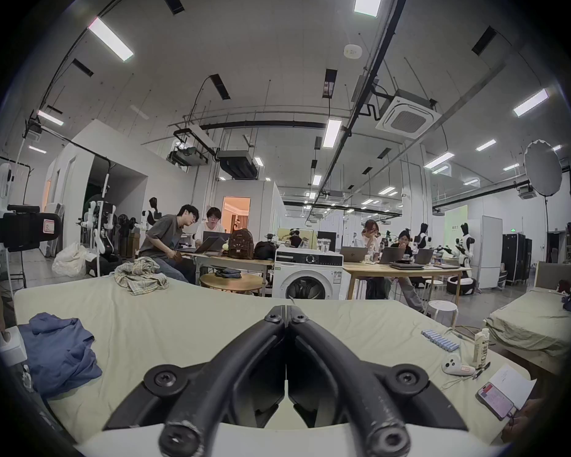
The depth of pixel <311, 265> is 142 cm.
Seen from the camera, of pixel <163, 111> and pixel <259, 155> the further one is pixel <259, 155>.
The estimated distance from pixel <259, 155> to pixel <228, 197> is 193 cm.
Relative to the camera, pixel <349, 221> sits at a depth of 656 cm.
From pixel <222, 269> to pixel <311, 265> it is 117 cm.
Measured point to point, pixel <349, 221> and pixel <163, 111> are 758 cm apart.
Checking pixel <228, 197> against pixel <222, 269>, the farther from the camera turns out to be pixel <228, 197>.
